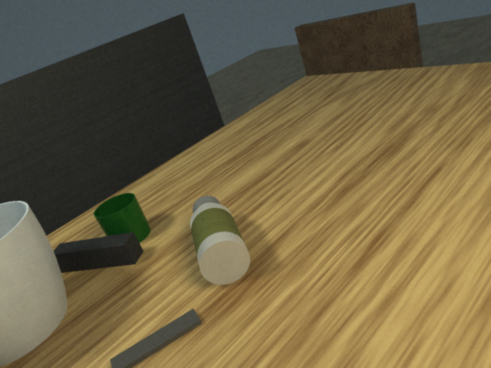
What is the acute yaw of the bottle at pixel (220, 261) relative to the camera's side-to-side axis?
76°
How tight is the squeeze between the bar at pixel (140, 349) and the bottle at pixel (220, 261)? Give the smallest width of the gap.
2.5 cm
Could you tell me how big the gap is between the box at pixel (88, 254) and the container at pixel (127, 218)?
0.8 cm
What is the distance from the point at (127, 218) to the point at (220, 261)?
15.2 cm
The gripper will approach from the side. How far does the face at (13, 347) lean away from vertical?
17°
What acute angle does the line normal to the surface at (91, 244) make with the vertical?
0°
